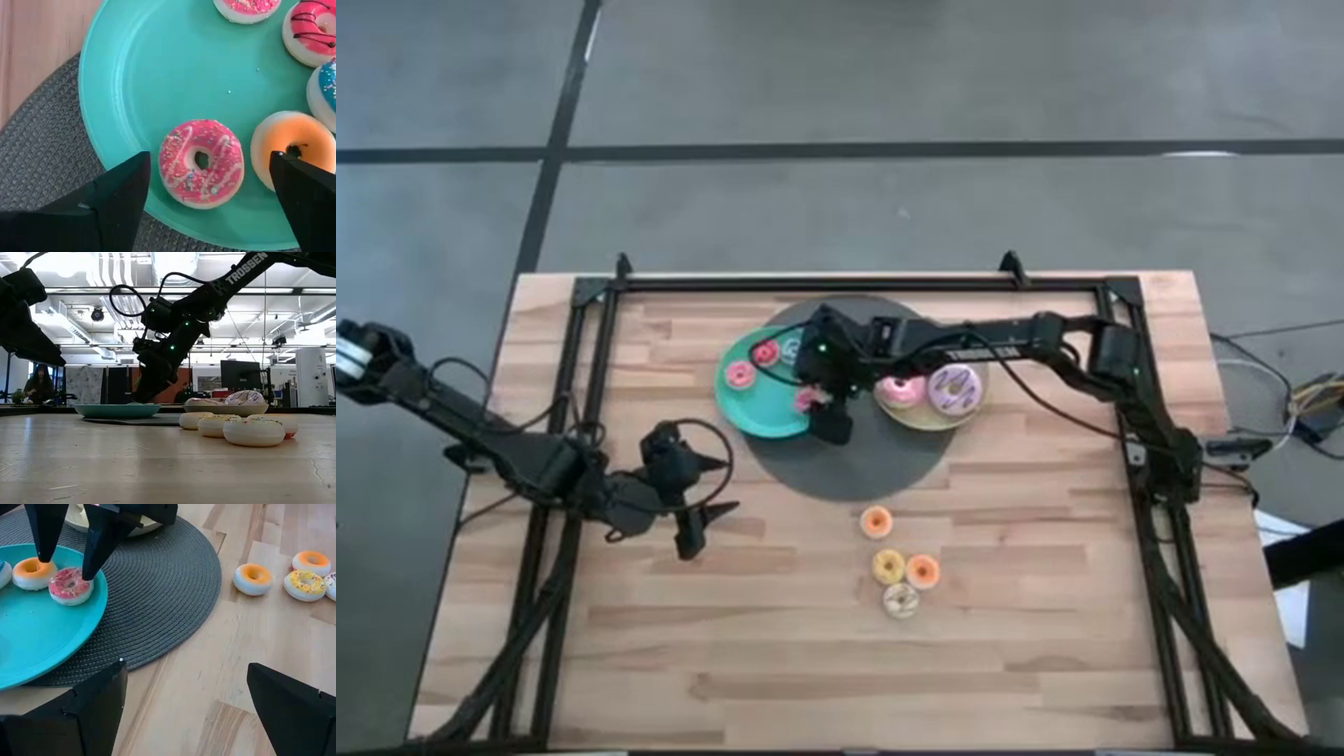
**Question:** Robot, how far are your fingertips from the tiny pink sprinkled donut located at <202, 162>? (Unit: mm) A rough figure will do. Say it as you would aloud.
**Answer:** Sixteen millimetres.

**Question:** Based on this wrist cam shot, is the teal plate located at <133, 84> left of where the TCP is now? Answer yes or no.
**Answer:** Yes.

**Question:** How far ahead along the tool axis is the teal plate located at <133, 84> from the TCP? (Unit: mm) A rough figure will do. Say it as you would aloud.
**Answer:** Fifty-six millimetres.

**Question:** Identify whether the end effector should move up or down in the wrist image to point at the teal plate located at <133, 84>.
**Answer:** Up.

